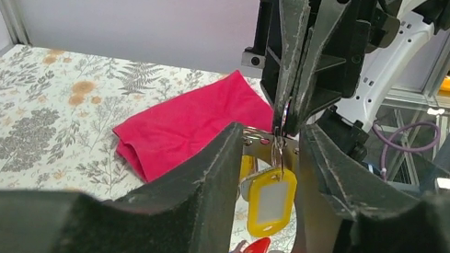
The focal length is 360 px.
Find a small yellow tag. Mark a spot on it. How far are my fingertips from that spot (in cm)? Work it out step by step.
Where the fingertips would meet: pixel (268, 130), depth ~ 14.9 cm
Small yellow tag: pixel (271, 191), depth ~ 16.8 cm
Forward = object depth - fingertip depth = 16.8 - 14.9 = 1.9 cm
Right of the fingertips ~ 0.1 cm
Down from the fingertips ~ 3.1 cm
Straight-line distance = sqrt(forward**2 + right**2 + down**2) = sqrt(1.9**2 + 0.1**2 + 3.1**2) = 3.6 cm
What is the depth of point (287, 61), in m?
0.169
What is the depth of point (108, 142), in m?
0.651
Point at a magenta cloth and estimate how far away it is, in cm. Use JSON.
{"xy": [161, 136], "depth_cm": 63.7}
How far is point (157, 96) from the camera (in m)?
0.764
